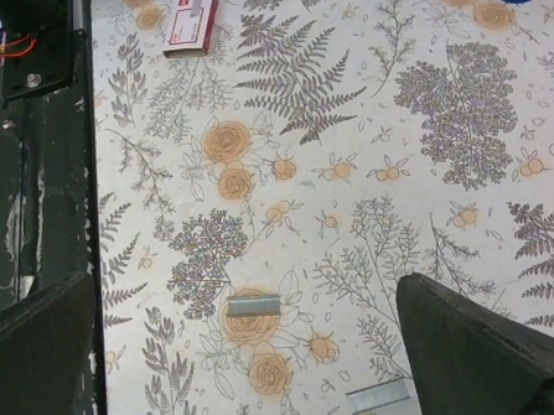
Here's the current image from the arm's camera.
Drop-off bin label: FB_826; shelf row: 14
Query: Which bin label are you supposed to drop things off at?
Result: The drop-off bin label is FB_826.
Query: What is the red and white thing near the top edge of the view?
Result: A small box
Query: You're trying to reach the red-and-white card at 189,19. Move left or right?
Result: left
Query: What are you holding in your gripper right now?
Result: Nothing
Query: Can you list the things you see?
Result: I see a red-and-white box, two greyish strips, part of a blue object and a white surface with a plant print.
